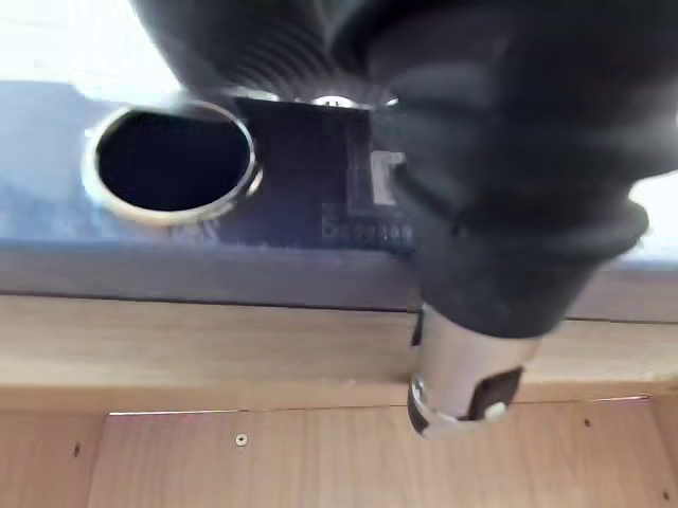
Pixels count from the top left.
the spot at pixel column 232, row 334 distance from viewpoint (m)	0.087
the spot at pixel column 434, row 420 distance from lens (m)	0.087
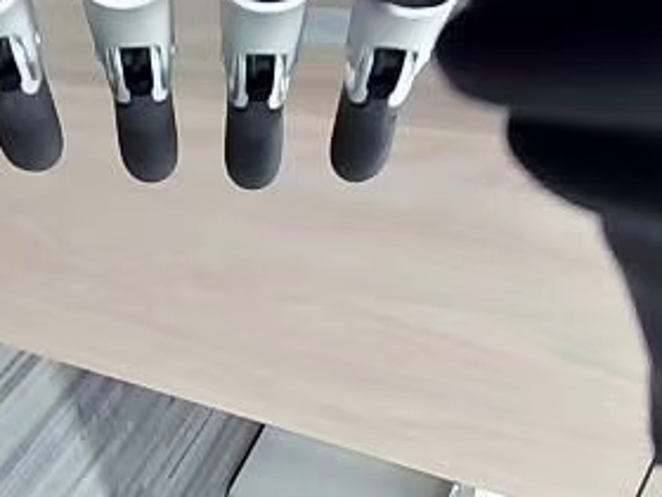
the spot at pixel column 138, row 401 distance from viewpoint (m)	1.405
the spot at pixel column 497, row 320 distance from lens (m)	0.578
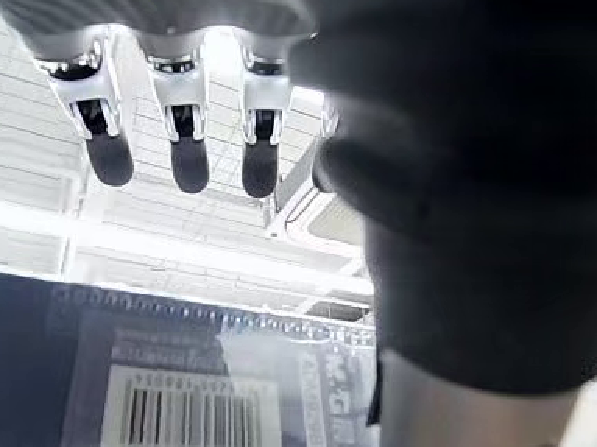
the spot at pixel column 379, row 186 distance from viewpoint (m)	0.060
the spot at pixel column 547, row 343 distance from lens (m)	0.062
